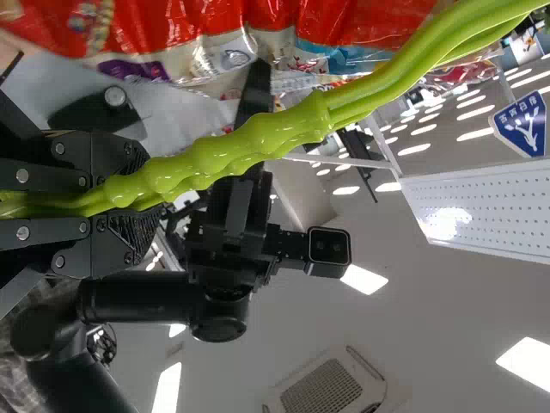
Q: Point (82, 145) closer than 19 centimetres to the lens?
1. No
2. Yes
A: 2. Yes
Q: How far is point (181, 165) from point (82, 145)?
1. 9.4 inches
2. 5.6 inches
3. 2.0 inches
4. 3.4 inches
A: 3. 2.0 inches
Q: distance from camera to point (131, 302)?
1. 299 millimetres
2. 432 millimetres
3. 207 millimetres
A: 2. 432 millimetres
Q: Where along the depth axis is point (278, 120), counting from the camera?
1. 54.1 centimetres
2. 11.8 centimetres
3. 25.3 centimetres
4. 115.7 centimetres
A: 2. 11.8 centimetres
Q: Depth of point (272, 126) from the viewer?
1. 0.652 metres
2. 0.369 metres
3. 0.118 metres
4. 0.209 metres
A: 3. 0.118 metres
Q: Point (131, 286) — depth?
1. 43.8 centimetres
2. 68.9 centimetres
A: 1. 43.8 centimetres
